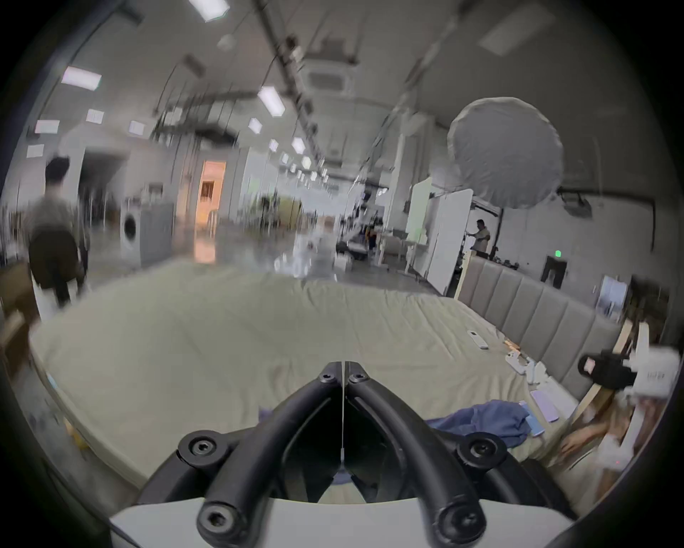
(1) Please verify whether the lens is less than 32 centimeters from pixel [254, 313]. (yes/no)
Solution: no
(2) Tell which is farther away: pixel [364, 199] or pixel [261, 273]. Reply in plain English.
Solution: pixel [364, 199]
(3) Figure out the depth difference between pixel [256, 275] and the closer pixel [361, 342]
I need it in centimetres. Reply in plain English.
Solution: Pixel [256, 275] is 39.3 centimeters farther back.
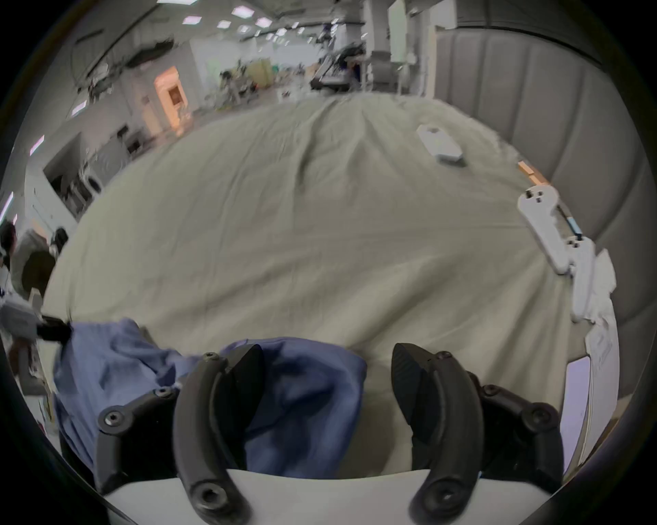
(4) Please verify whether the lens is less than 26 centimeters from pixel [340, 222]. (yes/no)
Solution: yes
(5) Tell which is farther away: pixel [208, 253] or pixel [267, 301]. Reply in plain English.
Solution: pixel [208, 253]
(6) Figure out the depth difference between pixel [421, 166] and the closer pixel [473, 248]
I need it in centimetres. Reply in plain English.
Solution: Pixel [421, 166] is 7.4 centimeters farther back.
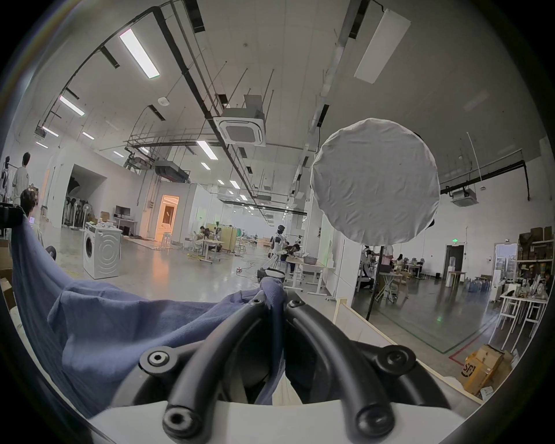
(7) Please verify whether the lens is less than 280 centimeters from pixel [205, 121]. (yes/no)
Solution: no
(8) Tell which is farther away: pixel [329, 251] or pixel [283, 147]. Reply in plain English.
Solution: pixel [283, 147]
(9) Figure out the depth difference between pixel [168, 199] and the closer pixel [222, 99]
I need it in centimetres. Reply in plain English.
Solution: Pixel [168, 199] is 255.1 centimeters farther back.
